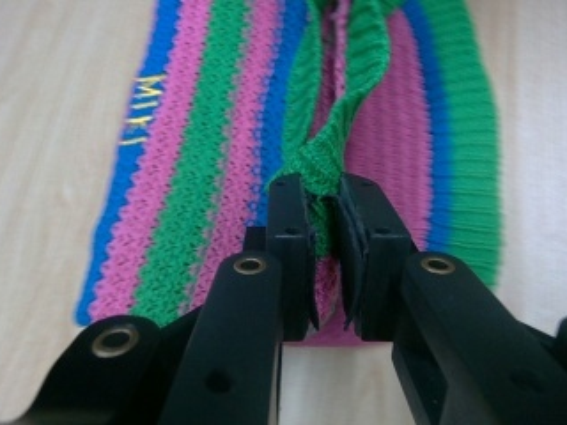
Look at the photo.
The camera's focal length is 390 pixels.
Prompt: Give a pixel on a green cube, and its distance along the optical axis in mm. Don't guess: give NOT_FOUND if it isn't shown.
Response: NOT_FOUND

